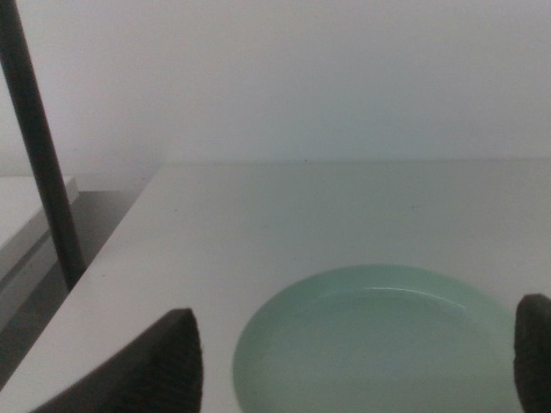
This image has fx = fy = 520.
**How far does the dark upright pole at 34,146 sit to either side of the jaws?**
Left: 9.2 inches.

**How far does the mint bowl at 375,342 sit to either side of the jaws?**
Right: 0.6 inches.

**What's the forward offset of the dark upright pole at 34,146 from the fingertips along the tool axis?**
11.1 inches.

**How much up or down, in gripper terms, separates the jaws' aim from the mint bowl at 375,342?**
Down: 5.9 inches.

